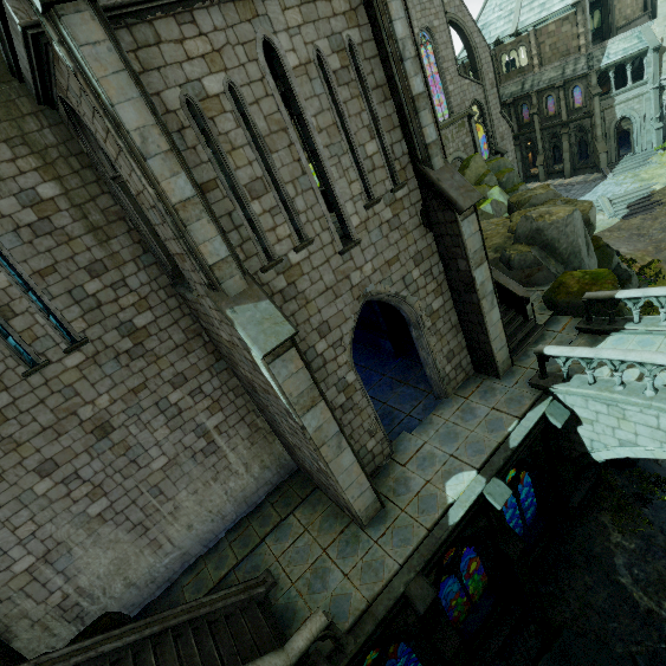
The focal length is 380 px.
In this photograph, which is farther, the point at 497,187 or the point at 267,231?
the point at 497,187

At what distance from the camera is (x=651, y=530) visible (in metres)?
12.6

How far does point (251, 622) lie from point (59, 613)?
519 centimetres

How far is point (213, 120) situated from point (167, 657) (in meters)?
11.0

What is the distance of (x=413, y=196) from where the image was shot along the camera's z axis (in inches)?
419

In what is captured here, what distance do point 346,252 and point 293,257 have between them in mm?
1499

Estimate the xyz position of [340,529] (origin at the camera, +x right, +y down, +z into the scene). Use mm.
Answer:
(213, 5429, 10545)

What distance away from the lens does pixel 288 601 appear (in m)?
9.48

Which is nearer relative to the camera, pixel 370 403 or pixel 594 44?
pixel 370 403

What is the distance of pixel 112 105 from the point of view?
613cm

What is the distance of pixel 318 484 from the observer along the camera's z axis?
11830 millimetres

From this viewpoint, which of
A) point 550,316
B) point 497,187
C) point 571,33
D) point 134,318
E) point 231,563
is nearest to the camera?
point 134,318

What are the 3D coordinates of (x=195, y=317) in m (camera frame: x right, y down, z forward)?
(-3.98, -0.45, 11.12)

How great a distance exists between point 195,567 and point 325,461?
598 cm

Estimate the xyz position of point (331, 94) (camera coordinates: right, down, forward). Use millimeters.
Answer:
(-15, -5632, 8845)

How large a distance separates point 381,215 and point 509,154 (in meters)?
34.6

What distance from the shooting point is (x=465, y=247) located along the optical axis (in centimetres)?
1064

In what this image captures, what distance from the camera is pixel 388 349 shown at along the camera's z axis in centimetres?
1656

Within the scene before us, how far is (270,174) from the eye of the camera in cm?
845

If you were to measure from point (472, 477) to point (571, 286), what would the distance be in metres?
8.65

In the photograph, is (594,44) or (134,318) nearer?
(134,318)

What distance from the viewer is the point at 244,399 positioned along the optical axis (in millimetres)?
12055

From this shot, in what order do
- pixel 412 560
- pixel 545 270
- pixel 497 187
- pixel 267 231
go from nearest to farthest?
pixel 267 231, pixel 412 560, pixel 545 270, pixel 497 187
